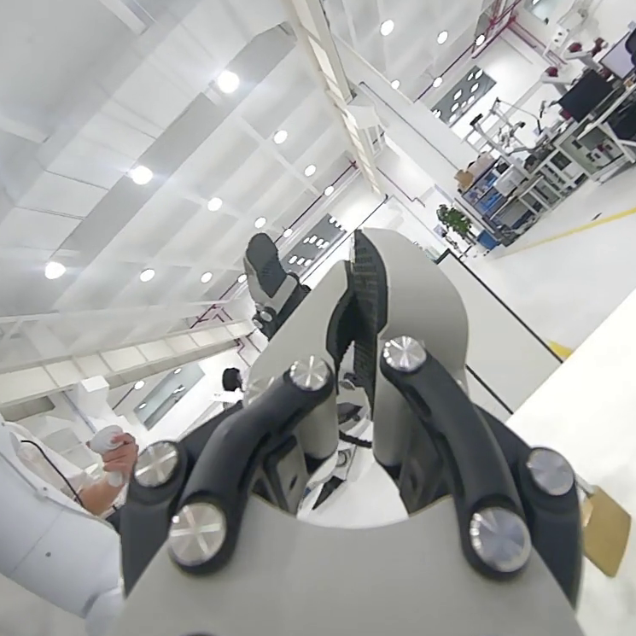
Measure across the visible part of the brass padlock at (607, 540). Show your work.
Actual size ≈ 5.4 cm
Edges: (603, 489), (610, 577)
Apparent size = √((610 - 603)² + (577 - 489)²) = 88 px
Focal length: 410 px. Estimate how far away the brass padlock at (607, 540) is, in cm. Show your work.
Depth = focal length × actual size / apparent size = 410 × 5.4 / 88 = 25.2 cm
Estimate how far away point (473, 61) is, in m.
6.276
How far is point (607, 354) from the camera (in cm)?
46.7
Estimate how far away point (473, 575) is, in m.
0.053
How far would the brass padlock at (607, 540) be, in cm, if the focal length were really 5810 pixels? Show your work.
Depth = focal length × actual size / apparent size = 5810 × 5.4 / 88 = 356.5 cm
